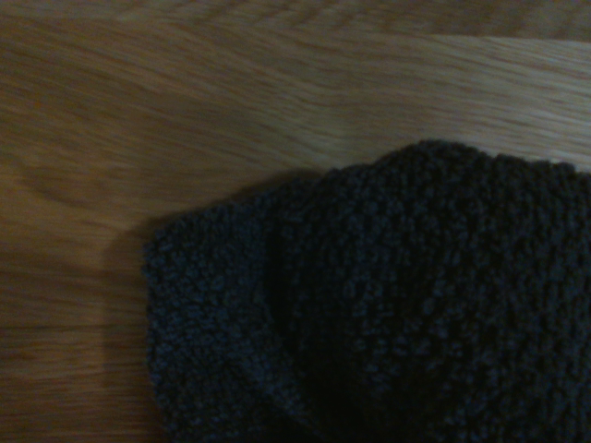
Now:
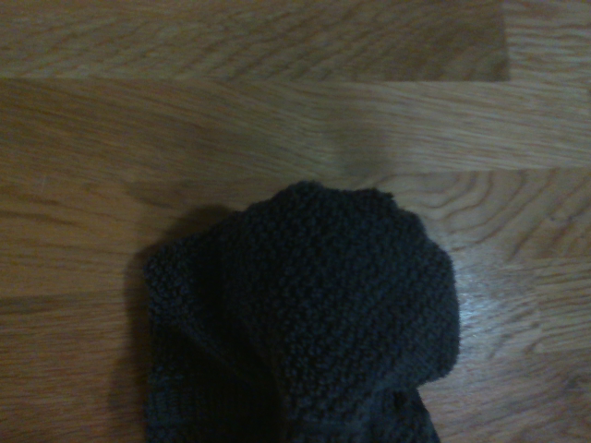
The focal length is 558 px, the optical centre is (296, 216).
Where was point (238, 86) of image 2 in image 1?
[208, 32]
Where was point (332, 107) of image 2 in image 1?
[348, 69]
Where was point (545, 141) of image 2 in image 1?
out of view
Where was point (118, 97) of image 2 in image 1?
[29, 41]
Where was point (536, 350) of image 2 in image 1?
out of view
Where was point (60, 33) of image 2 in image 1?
out of view
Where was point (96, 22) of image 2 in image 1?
out of view
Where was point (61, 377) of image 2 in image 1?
out of view
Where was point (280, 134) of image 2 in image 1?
[266, 106]
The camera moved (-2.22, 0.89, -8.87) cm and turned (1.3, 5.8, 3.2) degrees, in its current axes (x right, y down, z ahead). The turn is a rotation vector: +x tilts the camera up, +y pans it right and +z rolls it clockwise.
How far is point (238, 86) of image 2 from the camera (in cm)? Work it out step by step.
Match in image 1: (208, 32)
Lens distortion: small
With the camera's turn undone = (208, 32) rotated by (-1.3, -5.8, -3.2) degrees = (140, 49)
Parallax in x = 140 - 238 = -98 px
Pixels from centre = 140 - 296 = -156 px
Depth = (focal length * move right - pixels from centre * move ahead) / parallax = (558 * (-2.22) - (-156) * (-8.87)) / (-98) = (-1238.76 - 1383.72) / (-98) = -2622.48 / (-98) = 26.8 cm
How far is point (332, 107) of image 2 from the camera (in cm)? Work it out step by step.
Match in image 1: (348, 69)
Lens distortion: small
With the camera's turn undone = (348, 69) rotated by (-1.3, -5.8, -3.2) degrees = (283, 82)
Parallax in x = 283 - 332 = -49 px
Pixels from centre = 283 - 296 = -13 px
Depth = (focal length * move right - pixels from centre * move ahead) / parallax = (558 * (-2.22) - (-13) * (-8.87)) / (-49) = (-1238.76 - 115.31) / (-49) = -1354.07 / (-49) = 27.6 cm
